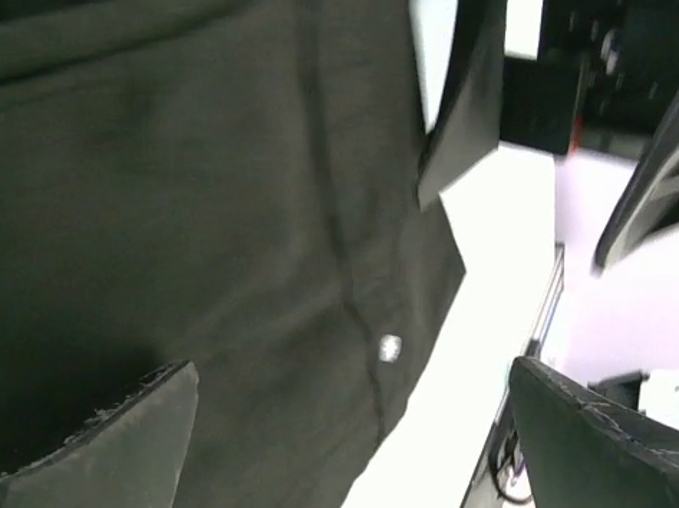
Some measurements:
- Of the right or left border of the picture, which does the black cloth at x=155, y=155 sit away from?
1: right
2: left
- 1
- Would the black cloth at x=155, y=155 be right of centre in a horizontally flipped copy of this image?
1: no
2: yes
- 2
